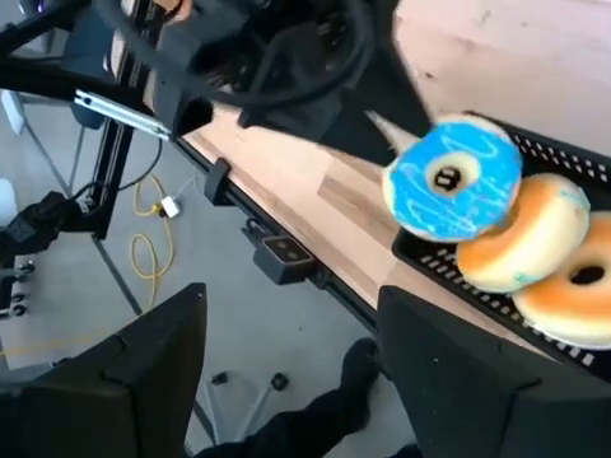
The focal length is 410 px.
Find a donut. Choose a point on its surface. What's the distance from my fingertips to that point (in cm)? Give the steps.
Where the fingertips would meet: pixel (294, 302), depth ≈ 10.9 cm
Donut: pixel (511, 258), depth ≈ 23.5 cm
Ahead = object depth − fingertip depth = 23.5 − 10.9 = 12.6 cm
Right of the fingertips ≈ 13.6 cm
Down from the fingertips ≈ -0.3 cm
Straight-line distance = √(ahead² + right² + down²) = √(12.6² + 13.6² + (-0.3)²) = 18.5 cm
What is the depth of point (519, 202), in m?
0.238
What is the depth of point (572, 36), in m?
0.274
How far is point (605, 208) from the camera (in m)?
0.260
